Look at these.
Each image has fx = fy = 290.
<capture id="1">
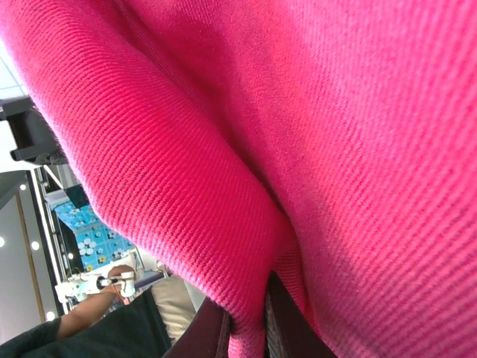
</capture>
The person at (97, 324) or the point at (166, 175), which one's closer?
the point at (166, 175)

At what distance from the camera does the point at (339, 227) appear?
about 9 cm

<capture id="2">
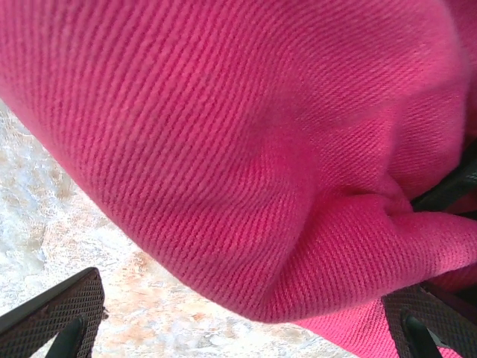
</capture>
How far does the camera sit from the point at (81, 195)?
about 15 cm

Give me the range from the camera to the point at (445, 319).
about 7 cm

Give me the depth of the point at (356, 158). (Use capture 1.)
about 8 cm

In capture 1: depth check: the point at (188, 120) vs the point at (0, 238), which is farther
the point at (0, 238)

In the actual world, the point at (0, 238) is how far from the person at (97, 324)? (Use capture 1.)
about 353 cm

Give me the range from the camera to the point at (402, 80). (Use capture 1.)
about 7 cm

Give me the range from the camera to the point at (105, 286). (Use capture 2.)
about 19 cm

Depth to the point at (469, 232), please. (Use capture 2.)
about 8 cm

